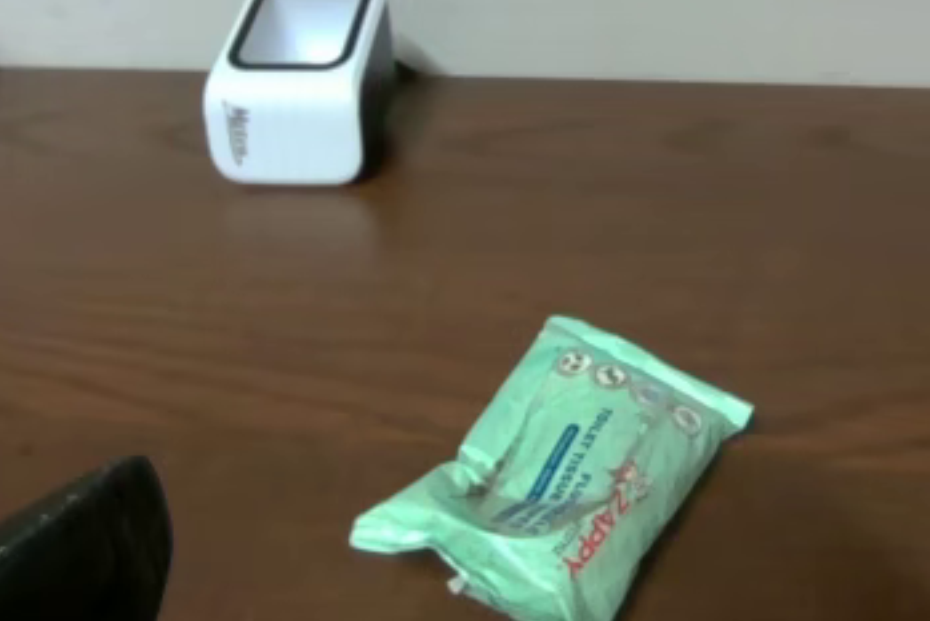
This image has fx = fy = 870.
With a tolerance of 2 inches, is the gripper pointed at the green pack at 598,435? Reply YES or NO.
NO.
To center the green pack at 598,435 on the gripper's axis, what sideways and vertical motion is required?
Right 0.1 inches, then down 4.5 inches.
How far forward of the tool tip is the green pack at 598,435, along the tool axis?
6.1 inches.
